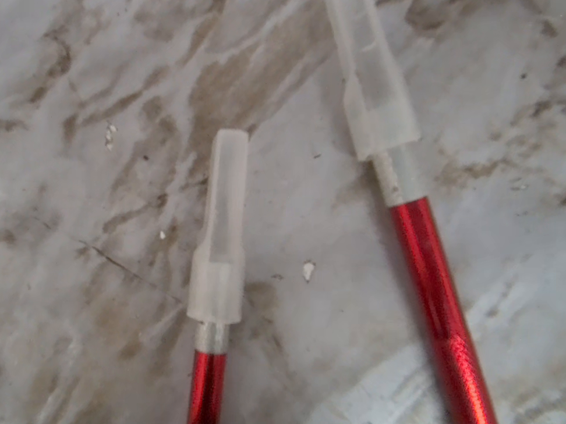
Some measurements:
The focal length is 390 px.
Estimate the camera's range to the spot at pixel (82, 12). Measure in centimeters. About 9.4 cm
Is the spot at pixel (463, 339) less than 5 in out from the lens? Yes
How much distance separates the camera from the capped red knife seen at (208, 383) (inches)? About 3.5 in
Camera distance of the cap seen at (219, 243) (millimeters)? About 94 mm
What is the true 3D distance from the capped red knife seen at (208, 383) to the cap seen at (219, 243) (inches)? About 1.2 in
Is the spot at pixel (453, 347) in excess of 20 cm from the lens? No
